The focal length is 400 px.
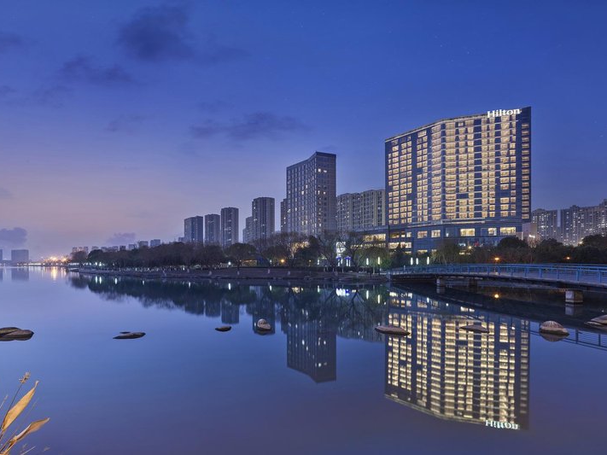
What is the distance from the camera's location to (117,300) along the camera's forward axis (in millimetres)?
53390

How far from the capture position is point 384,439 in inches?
467

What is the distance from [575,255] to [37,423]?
70.6 meters

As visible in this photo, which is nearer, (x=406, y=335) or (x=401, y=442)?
(x=401, y=442)

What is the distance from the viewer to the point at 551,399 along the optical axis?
14810mm

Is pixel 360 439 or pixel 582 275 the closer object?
pixel 360 439

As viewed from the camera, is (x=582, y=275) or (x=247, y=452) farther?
(x=582, y=275)

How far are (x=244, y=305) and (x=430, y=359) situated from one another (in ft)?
95.2

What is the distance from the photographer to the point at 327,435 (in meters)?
12.2

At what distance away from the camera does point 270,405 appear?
48.9 feet

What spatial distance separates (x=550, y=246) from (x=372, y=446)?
68790mm

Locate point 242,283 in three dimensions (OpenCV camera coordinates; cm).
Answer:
(-1188, 1099, 7669)

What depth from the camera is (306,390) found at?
54.3 ft

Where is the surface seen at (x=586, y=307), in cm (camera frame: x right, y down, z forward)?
(2646, 756, 3712)

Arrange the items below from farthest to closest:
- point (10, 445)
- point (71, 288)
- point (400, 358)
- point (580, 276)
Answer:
point (71, 288) → point (580, 276) → point (400, 358) → point (10, 445)

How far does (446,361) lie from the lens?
65.6 feet

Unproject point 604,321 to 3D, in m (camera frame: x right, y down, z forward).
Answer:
(21.16, 6.63, 27.83)

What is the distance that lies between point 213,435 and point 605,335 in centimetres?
2535

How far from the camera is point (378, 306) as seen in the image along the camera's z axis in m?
42.5

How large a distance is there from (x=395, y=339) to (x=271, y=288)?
4167 cm

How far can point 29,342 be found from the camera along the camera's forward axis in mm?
27010

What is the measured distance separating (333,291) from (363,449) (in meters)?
48.1

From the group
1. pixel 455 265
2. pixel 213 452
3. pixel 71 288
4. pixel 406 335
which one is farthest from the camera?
pixel 71 288
